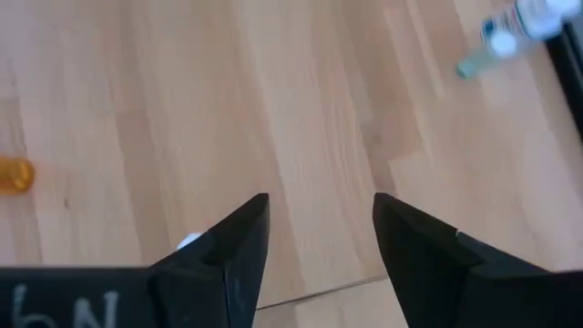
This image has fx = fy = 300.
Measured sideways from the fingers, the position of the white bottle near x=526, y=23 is 23.2cm right.
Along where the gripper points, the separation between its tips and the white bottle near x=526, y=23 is 23.9cm.
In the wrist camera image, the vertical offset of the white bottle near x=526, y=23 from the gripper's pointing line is 8.3cm up.
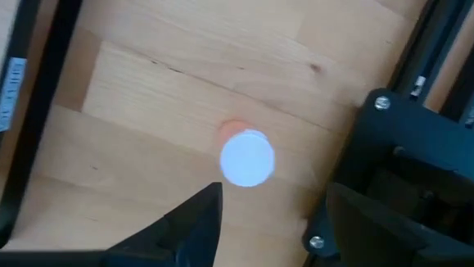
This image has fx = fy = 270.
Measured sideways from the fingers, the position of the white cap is 1.4cm left.
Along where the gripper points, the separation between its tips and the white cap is 2.4cm.
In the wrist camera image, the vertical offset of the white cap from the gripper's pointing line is 0.7cm up.
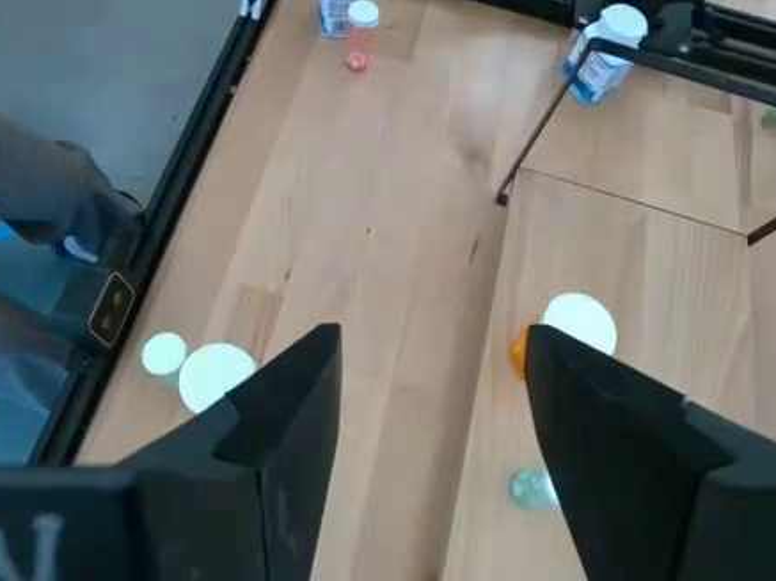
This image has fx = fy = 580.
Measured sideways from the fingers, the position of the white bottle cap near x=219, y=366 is 10.6cm left.
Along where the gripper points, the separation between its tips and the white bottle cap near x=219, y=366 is 20.7cm.
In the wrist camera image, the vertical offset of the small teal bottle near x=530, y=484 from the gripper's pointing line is 19.5cm down.
